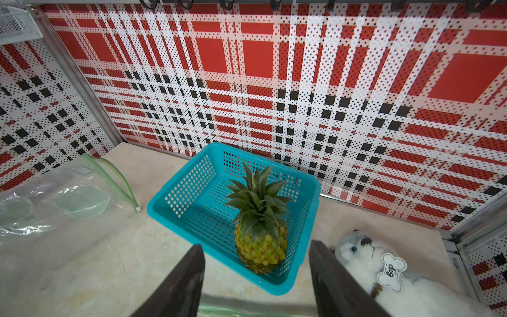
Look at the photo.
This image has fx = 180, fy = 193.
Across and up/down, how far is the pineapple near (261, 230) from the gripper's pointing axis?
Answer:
right: 0.9 cm, then down: 14.9 cm
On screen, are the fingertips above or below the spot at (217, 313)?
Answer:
above
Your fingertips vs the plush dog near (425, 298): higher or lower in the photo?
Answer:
higher
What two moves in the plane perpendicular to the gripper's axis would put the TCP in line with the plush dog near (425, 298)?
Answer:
right: 25.8 cm, then down: 21.5 cm
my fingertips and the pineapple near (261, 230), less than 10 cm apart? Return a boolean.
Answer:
false
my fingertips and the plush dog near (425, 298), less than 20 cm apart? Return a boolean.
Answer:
false
